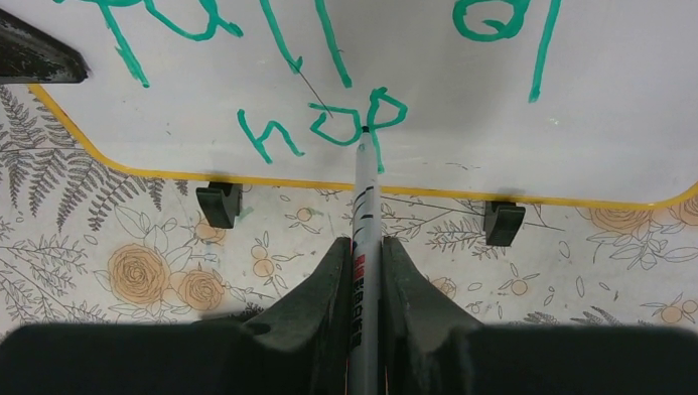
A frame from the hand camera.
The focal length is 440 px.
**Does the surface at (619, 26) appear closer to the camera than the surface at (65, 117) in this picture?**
yes

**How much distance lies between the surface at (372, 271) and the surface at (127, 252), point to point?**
20.6 cm

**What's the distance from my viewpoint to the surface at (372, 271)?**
12.6 cm

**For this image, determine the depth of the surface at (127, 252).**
27.3 cm

